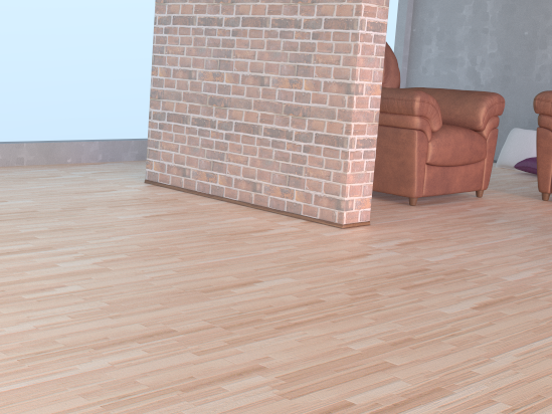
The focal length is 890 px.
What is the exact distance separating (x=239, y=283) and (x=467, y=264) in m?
1.04

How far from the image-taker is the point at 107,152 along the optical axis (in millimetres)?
5786

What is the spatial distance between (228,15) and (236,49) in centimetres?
18

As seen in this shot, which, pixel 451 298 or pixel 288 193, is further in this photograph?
pixel 288 193

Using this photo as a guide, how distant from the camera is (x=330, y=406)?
198cm

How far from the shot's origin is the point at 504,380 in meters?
2.26

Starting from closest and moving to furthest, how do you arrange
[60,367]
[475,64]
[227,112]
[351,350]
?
1. [60,367]
2. [351,350]
3. [227,112]
4. [475,64]

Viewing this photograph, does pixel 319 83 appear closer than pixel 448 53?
Yes

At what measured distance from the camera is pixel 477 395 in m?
2.14

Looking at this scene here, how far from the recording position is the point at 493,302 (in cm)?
300

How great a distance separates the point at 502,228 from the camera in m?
4.43

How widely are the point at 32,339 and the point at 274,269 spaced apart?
1.15 m

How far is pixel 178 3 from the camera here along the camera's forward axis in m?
4.72

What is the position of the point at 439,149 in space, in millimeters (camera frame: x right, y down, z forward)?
(882, -315, 4935)

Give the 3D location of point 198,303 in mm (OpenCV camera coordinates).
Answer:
(-233, 291, 2677)

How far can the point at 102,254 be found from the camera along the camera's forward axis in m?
3.20

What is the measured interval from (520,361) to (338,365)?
508 millimetres

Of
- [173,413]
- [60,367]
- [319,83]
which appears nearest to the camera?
[173,413]

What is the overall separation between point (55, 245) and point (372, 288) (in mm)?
1172

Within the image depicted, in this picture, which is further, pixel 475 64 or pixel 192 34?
pixel 475 64

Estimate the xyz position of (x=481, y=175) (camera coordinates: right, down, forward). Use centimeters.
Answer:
(119, -19, 535)

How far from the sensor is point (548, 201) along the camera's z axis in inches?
217

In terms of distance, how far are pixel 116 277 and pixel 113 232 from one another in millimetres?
726
